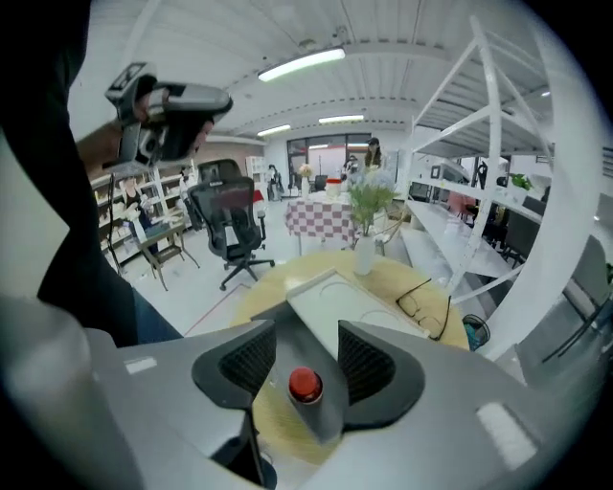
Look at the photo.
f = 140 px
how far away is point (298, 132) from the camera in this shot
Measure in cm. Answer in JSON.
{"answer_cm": 449.6}

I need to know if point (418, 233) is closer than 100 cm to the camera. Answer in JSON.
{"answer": false}

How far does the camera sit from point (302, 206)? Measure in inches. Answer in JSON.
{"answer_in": 52.3}

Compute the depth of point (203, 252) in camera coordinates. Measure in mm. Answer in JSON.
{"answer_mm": 2098}

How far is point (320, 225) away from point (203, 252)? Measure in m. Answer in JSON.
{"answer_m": 2.018}

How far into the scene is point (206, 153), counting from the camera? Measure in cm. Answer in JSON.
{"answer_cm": 346.0}

